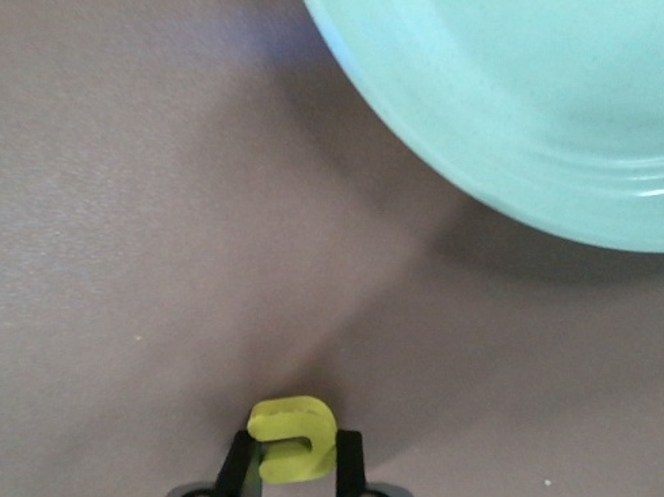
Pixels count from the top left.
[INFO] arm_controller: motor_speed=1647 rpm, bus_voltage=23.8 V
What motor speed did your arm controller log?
The logged motor speed was 1647 rpm.
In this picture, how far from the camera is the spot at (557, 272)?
6.0in
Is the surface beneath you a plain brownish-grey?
Yes, it is.
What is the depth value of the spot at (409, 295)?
6.0in
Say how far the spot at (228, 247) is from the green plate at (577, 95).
4.0in
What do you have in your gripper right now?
I'm holding a small yellow-green piece with a curved, hook-like shape.
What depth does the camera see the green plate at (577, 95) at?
5.5in
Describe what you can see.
Black gripper fingers hold a small curved yellow-green piece above a plain brownish-grey surface, with part of a glossy turquoise dish in the upper right.
